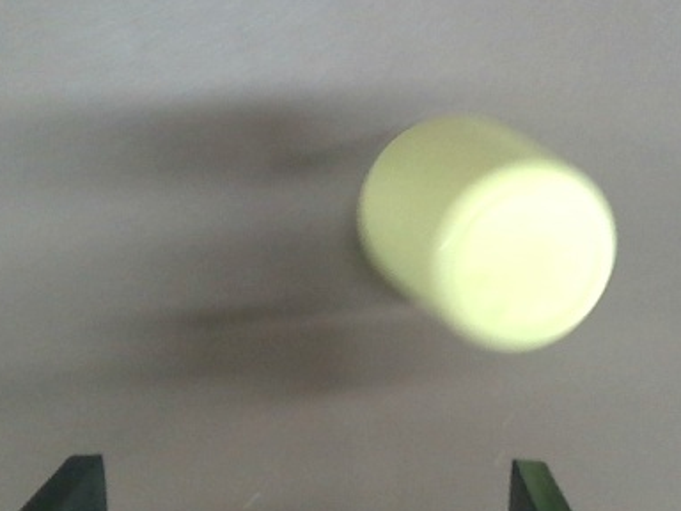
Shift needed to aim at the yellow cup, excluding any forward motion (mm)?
right: 46 mm; up: 55 mm

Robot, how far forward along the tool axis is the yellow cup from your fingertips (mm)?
approximately 38 mm

